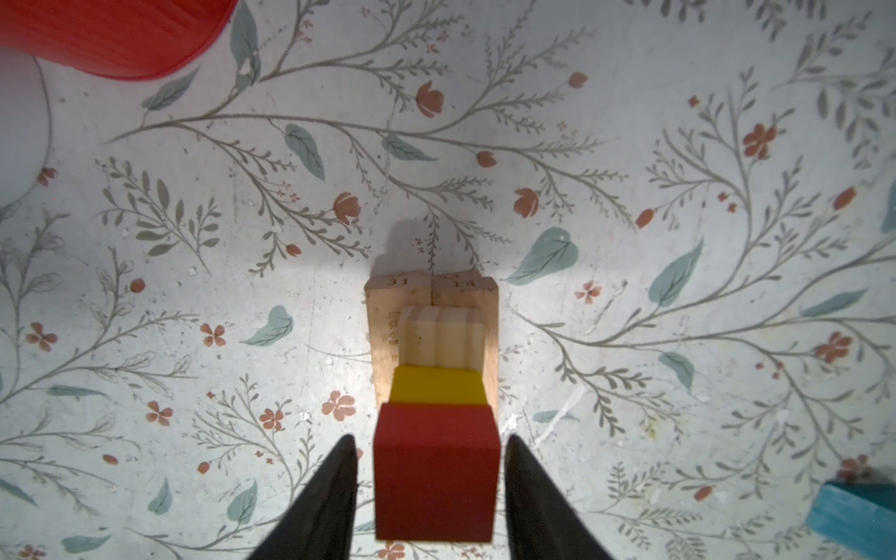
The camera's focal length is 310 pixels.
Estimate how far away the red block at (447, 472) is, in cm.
7.5
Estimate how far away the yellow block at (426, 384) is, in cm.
9.2
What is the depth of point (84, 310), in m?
0.148
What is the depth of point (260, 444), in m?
0.167
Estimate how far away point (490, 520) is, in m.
0.078
